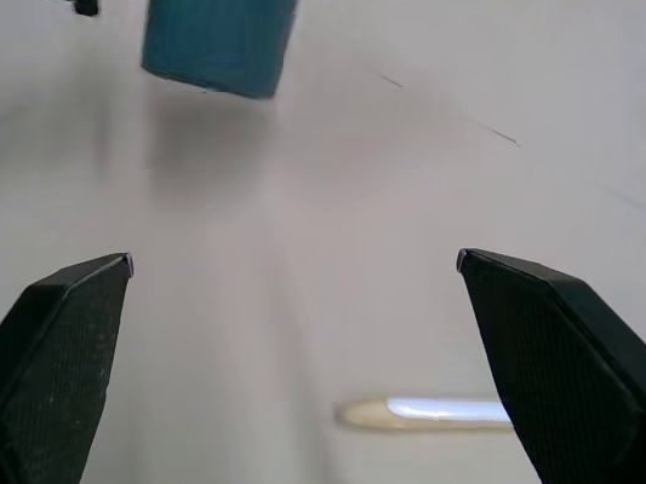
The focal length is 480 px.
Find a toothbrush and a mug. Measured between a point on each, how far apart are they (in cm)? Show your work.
Toothbrush: pixel (429, 413), depth: about 19.1 cm
Mug: pixel (224, 10), depth: about 20.6 cm
Gap in the image plane: about 18.9 cm
Depth gap = 20.6 - 19.1 = 1.5 cm
Total distance = sqrt(gap in the image plane^2 + depth gap^2) = sqrt(18.9^2 + 1.5^2) = 19.0 cm
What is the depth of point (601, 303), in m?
0.069
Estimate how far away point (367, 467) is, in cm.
18.6
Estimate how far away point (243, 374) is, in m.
0.214
